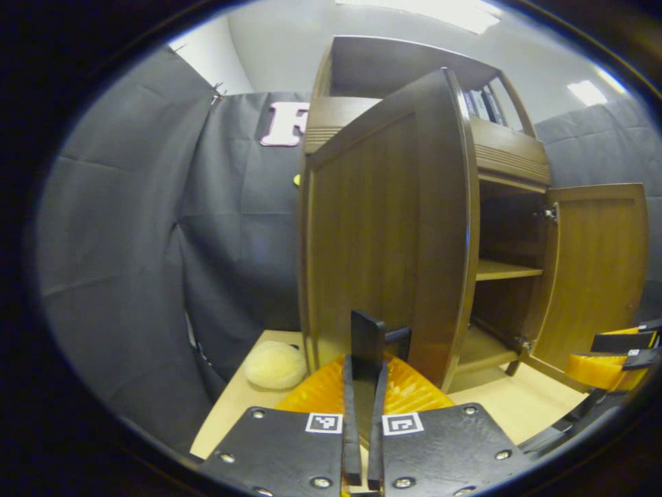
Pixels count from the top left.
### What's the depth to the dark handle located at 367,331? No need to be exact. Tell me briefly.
The camera is 11 centimeters from the dark handle located at 367,331.

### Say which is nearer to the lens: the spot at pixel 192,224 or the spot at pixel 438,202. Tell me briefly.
The closer one is the spot at pixel 438,202.

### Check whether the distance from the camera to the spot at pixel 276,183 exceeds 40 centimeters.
yes

